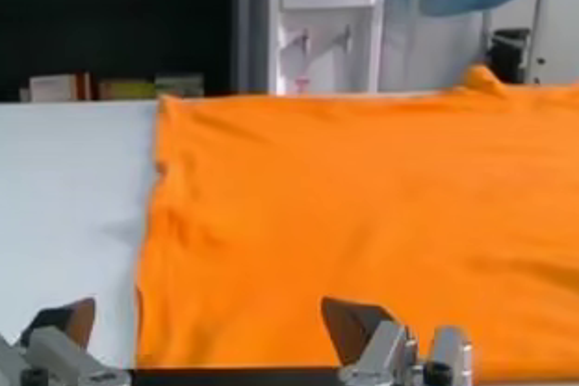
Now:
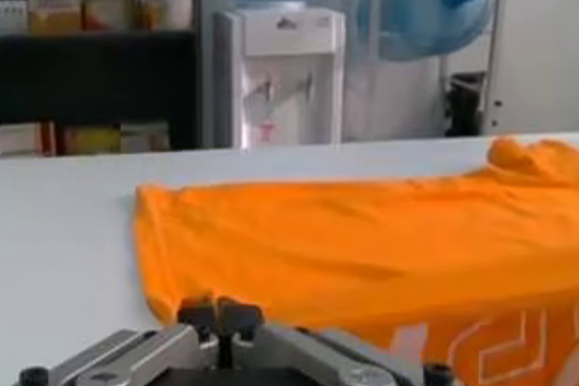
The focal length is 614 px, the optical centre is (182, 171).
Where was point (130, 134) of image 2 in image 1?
[165, 87]
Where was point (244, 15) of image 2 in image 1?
out of view
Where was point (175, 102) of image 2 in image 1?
[210, 56]
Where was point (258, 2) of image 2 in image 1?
out of view
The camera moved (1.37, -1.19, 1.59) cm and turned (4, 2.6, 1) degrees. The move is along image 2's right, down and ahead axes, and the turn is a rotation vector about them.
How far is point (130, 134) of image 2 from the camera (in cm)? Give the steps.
Match in image 1: (165, 87)
Lens distortion: small
Corrected for the turn = (165, 87) rotated by (-4, -2.6, -1) degrees = (136, 131)
Disparity in x = 136 - 130 = 6 px, too small to triangulate
Estimated depth ≈ 182.6 cm
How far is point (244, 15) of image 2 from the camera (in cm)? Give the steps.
Match in image 1: out of view, so can't triangulate
Estimated depth ≈ 150.4 cm
